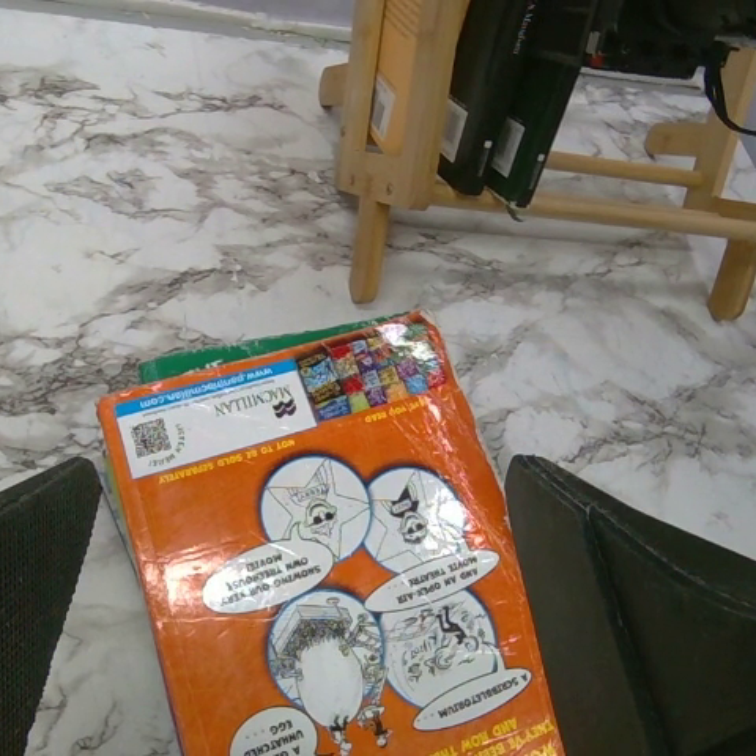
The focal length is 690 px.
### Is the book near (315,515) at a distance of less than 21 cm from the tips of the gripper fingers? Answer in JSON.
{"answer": true}

